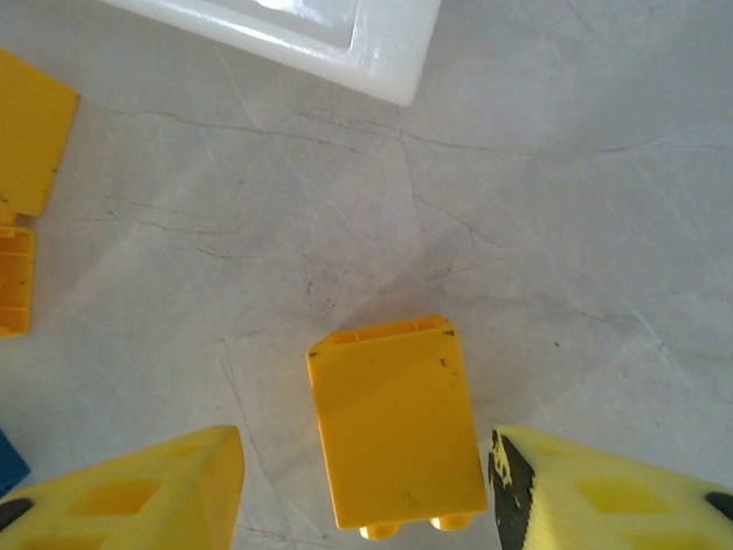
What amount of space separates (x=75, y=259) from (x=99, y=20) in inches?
2.80

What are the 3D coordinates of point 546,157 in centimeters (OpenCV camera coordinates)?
(4.8, -3.1, 12.3)

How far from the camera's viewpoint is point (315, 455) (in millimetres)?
127

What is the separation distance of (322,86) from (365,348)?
7.7 centimetres

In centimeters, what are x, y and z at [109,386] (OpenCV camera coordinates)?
(-7.6, 3.3, 13.3)

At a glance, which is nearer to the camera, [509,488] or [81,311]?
[509,488]

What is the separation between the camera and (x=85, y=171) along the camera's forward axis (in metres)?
0.134

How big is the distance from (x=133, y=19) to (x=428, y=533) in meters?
0.169

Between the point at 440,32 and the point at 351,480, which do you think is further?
the point at 440,32

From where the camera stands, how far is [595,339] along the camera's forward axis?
0.399 feet

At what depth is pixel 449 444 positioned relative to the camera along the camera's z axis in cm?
9.3

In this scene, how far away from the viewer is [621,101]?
12.2 cm

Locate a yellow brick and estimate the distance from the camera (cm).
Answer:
(395, 421), 9.4 cm

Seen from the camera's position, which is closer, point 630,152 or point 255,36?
point 255,36

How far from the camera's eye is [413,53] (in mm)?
90

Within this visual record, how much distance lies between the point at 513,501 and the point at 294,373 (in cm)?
6.8

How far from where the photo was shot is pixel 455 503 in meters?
0.093

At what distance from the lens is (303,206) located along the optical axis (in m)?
0.128
